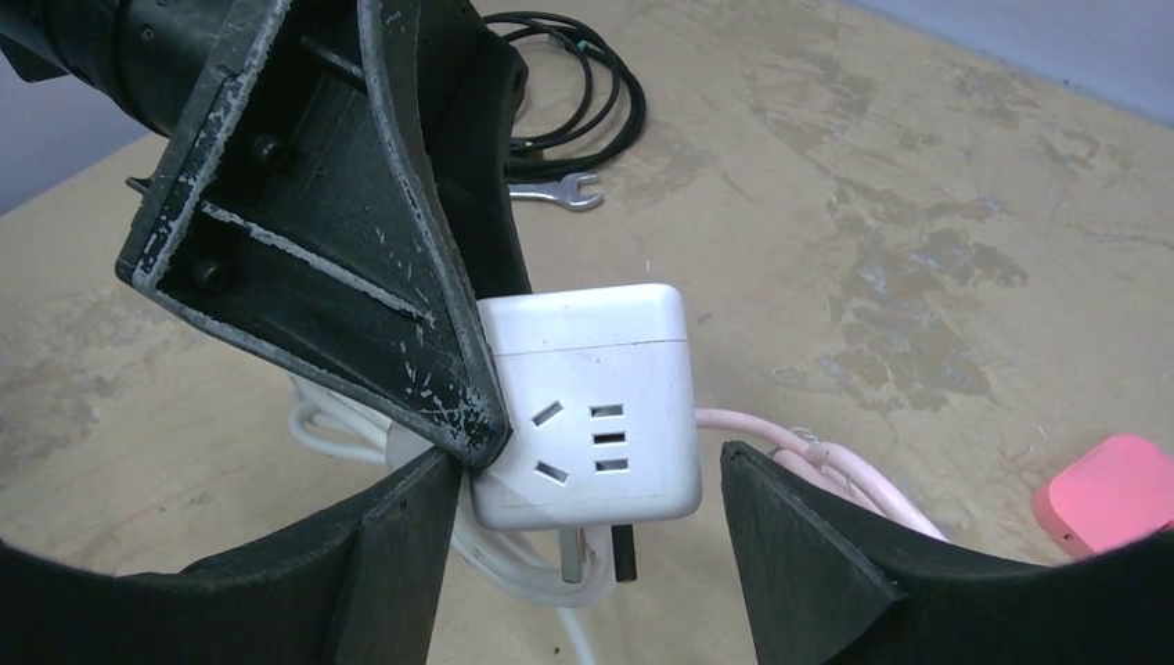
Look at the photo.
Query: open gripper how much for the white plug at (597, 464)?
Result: I'd say 4 centimeters.
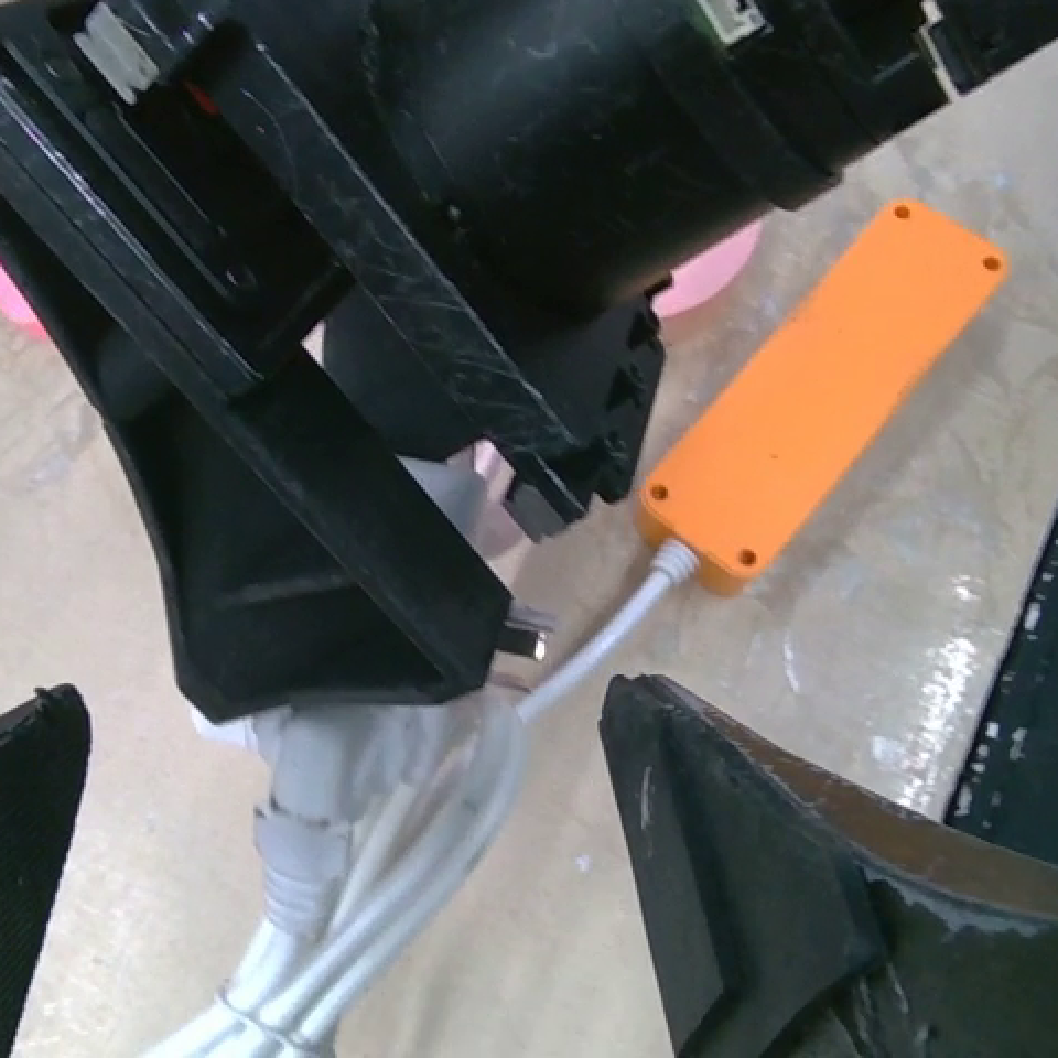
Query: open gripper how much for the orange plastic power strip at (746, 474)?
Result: I'd say 5 centimeters.
